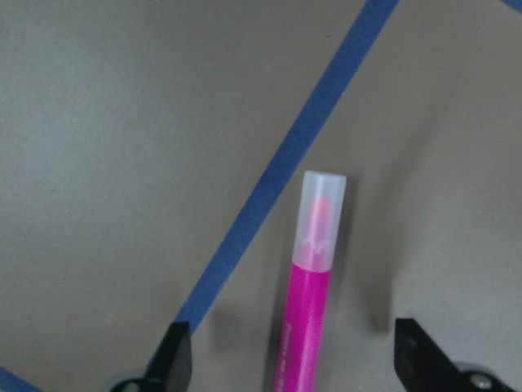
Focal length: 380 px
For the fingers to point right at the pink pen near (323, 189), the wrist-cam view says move up.
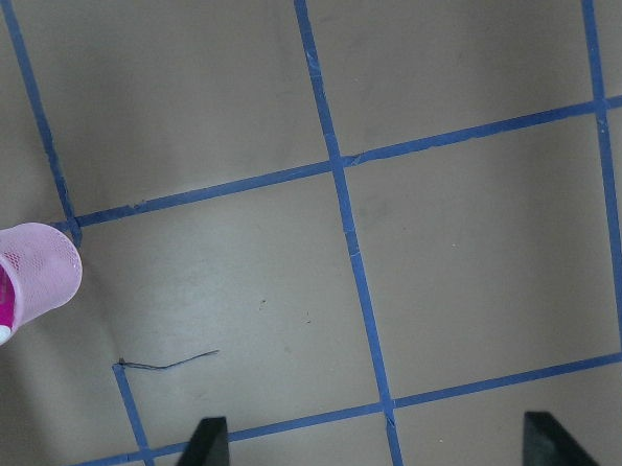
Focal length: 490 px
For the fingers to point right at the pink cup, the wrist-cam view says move up.
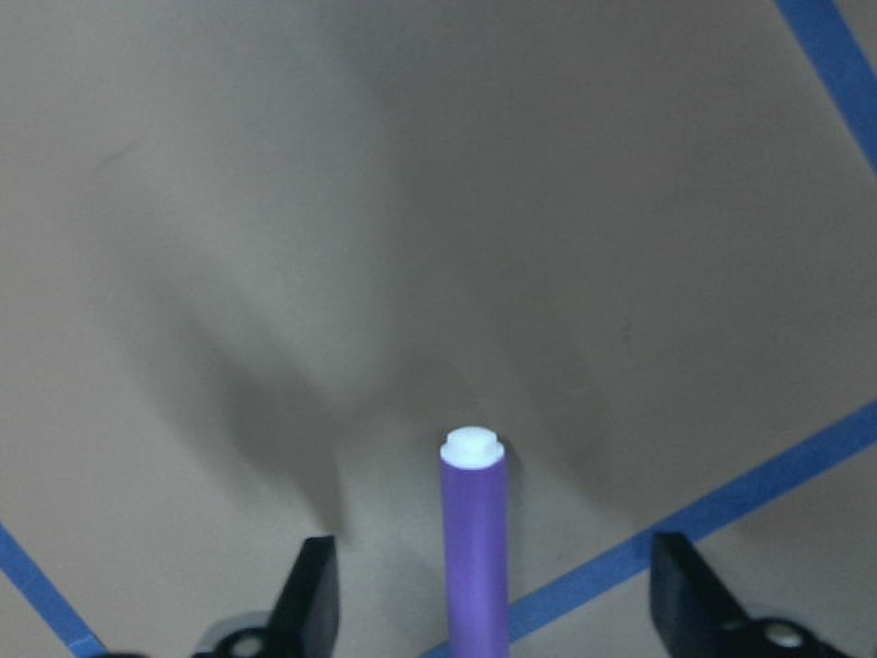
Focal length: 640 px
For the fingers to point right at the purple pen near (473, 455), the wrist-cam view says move up.
